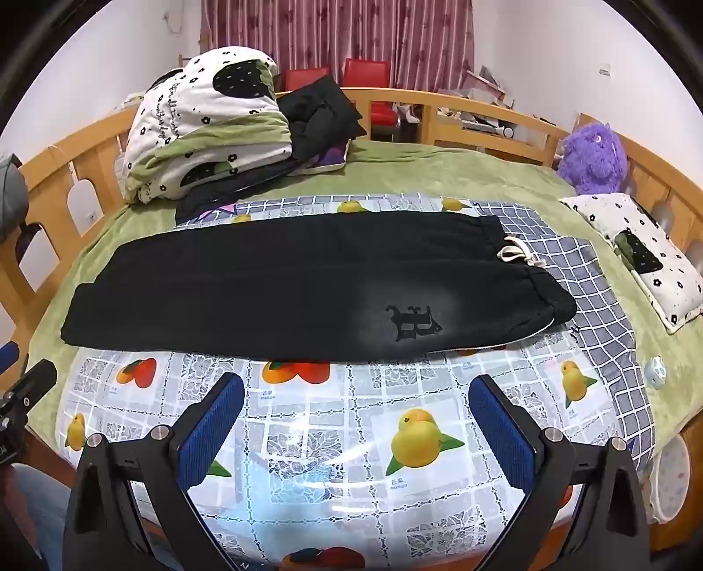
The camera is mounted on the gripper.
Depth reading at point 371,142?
96.7cm
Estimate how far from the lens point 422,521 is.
18.8cm
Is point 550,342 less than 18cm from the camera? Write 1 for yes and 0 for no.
0
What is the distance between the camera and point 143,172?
55.8cm
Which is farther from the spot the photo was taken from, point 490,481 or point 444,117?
point 444,117
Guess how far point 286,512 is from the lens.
19.4cm
